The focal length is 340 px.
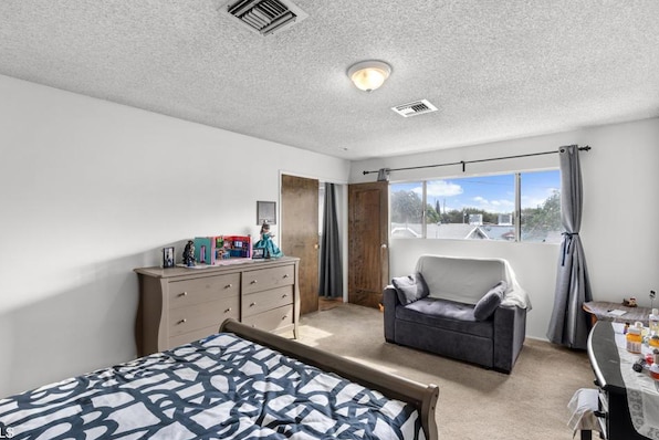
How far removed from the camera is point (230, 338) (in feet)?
6.75

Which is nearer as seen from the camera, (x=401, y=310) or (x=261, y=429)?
(x=261, y=429)

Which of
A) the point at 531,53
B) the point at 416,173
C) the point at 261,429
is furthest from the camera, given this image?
the point at 416,173

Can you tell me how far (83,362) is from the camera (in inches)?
106

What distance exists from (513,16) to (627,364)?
1.76 m

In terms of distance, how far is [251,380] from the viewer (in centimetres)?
157

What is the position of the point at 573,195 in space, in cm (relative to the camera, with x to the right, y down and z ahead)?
(261, -27, 367)

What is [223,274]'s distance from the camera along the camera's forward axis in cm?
322

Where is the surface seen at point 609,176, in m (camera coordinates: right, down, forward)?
(2.94, -0.46, 3.61)

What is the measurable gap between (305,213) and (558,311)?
3.31 meters

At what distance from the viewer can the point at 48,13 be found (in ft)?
5.38

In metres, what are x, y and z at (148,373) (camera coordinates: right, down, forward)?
(-0.87, 0.74, 1.60)

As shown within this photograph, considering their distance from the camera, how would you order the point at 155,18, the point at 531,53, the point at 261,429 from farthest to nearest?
the point at 531,53, the point at 155,18, the point at 261,429

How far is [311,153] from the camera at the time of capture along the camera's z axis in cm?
500

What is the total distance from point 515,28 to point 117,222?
3229 millimetres

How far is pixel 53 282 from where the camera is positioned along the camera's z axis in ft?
8.33

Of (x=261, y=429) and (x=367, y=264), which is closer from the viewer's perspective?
(x=261, y=429)

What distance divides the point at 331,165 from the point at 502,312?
3.23 m

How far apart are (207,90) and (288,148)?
201 centimetres

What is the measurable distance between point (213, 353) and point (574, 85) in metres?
3.11

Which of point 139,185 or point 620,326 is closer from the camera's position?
point 620,326

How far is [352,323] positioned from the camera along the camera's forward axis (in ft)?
15.1

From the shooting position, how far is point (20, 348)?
2370 millimetres
